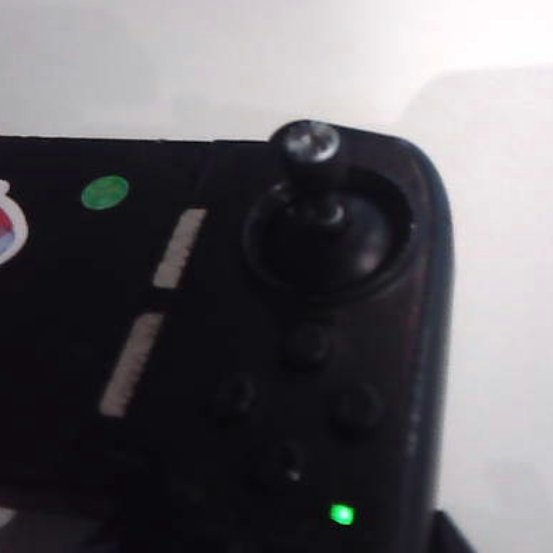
the controller at 177,343 horizontal side vs hand: Left.
fingers-to-controller at 177,343 vertical offset, gripper frame: Up by 1.8 centimeters.
approach-axis distance from the gripper tips to the controller at 177,343: 1.8 centimeters.
